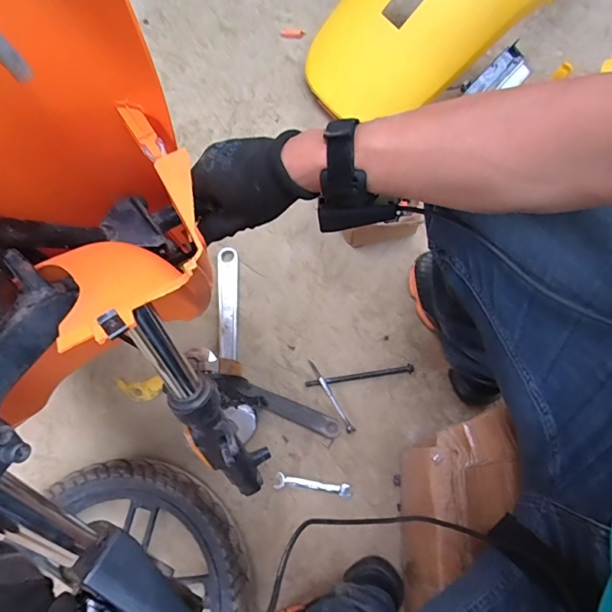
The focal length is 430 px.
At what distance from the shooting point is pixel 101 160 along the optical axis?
1.037 ft

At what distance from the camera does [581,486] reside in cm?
37.1

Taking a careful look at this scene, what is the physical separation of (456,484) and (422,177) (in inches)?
14.59

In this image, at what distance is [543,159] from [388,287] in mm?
517

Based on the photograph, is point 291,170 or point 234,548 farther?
point 234,548

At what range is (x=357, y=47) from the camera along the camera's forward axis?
1044 mm

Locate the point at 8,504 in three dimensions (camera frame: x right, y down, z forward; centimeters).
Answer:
(-16.8, 11.2, 24.1)

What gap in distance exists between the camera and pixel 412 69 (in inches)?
41.26

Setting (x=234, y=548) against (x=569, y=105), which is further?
(x=234, y=548)

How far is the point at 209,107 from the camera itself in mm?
900

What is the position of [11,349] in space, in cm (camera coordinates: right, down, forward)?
(-16.6, 2.5, 24.1)

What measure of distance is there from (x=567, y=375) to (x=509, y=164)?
0.681ft

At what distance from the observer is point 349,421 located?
728 millimetres

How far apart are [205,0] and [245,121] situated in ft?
1.09

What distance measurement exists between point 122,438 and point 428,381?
0.54 meters

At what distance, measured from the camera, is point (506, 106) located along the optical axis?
28.2 centimetres

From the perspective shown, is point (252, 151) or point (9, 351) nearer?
point (9, 351)

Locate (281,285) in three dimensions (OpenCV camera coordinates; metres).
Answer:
(-0.046, -0.038, 0.797)

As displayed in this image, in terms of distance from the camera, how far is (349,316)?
77.9cm

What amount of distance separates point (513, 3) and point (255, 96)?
53.2 centimetres

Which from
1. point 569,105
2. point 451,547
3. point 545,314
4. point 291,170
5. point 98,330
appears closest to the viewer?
point 98,330

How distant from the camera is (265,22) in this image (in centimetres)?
95.2

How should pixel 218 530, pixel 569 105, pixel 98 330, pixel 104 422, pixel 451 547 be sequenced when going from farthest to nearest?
pixel 104 422 → pixel 218 530 → pixel 451 547 → pixel 569 105 → pixel 98 330
